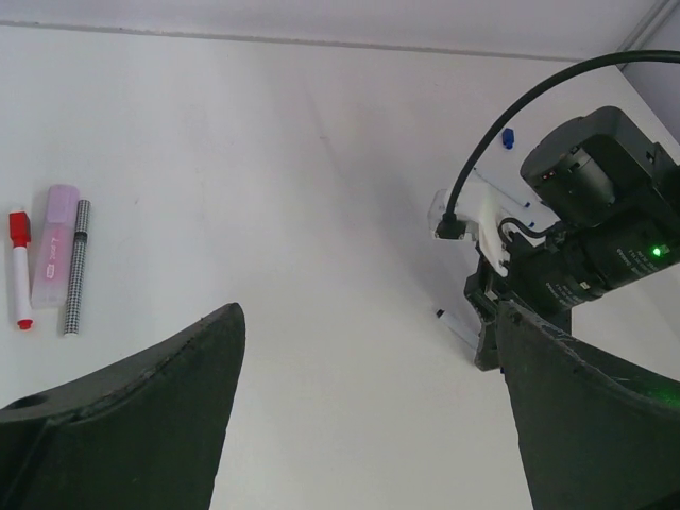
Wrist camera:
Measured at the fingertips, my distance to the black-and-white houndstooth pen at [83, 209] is 37.0 cm.
